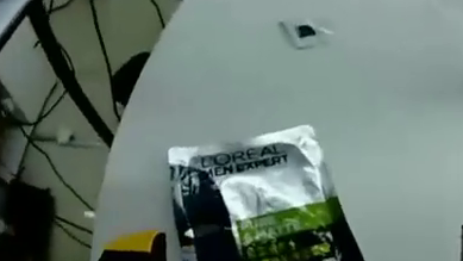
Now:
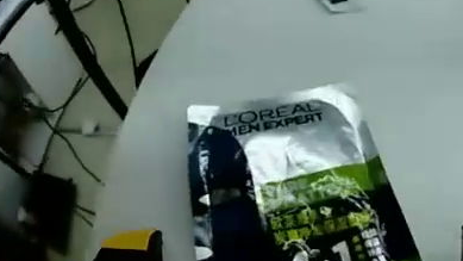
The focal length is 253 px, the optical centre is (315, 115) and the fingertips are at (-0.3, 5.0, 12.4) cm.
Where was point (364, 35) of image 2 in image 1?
[329, 72]
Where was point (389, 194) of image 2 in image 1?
[346, 228]
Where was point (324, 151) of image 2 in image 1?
[289, 191]
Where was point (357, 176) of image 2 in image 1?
[318, 213]
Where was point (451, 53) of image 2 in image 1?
[413, 87]
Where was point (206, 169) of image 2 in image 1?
[188, 207]
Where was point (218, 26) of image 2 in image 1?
[191, 61]
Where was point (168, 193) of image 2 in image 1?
[156, 225]
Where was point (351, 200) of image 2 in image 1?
[314, 233]
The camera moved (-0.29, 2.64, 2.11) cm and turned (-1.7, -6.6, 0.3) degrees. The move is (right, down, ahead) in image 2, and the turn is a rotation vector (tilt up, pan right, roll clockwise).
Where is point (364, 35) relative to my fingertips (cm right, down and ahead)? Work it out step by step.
Same point in image 1: (329, 72)
Lens distortion: too large to triangulate
Depth by eye ≈ 23.6 cm
Right of the camera ≈ 4.9 cm
Down from the camera ≈ -7.9 cm
From the fingertips = (right, down, depth) - fingertips = (4.9, -7.9, 23.6) - (-0.3, 5.0, 12.4) = (5.2, -12.9, 11.2) cm
If I closed now, would that point be between the fingertips? no
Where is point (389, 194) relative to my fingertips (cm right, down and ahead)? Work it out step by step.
Same point in image 1: (346, 228)
Lens distortion: too large to triangulate
Depth by eye ≈ 13.8 cm
Right of the camera ≈ 4.4 cm
Down from the camera ≈ 4.6 cm
From the fingertips = (right, down, depth) - fingertips = (4.4, 4.6, 13.8) - (-0.3, 5.0, 12.4) = (4.7, -0.4, 1.4) cm
If I closed now, would that point be between the fingertips? maybe
